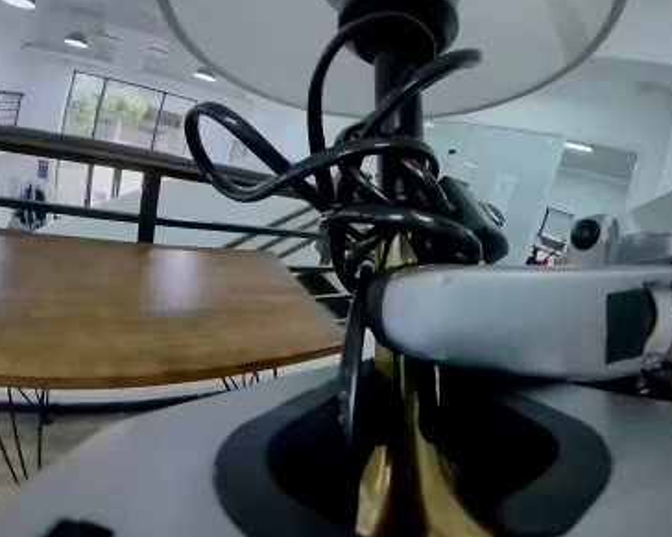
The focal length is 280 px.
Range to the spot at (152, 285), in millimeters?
693
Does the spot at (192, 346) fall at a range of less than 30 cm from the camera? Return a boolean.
false
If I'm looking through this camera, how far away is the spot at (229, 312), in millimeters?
685
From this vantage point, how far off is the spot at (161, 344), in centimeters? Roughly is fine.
52
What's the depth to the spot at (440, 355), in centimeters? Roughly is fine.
7
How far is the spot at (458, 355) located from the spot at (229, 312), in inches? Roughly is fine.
27
